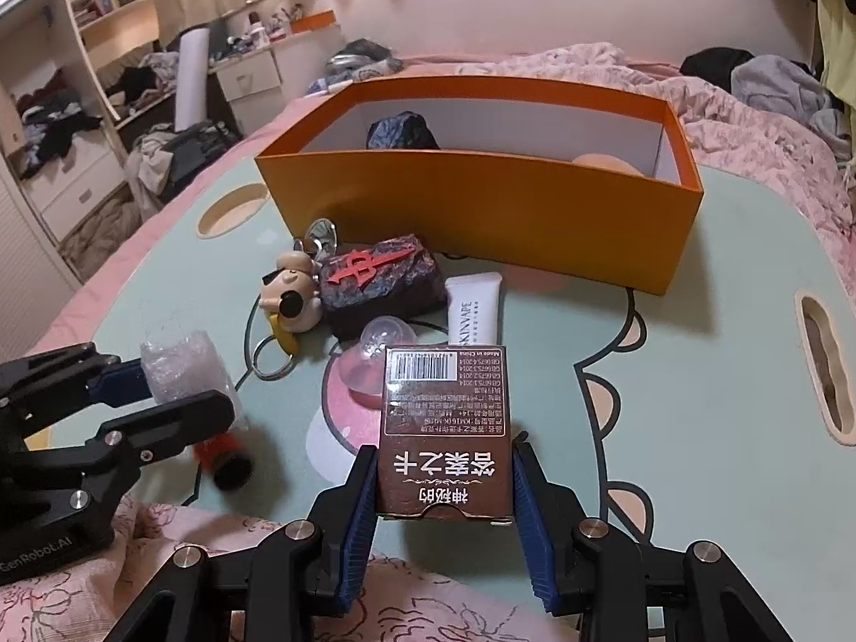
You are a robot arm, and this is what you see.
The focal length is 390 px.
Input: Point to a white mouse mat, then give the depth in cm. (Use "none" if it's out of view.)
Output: none
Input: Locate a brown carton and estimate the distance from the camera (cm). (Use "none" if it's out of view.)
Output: (448, 425), 11cm
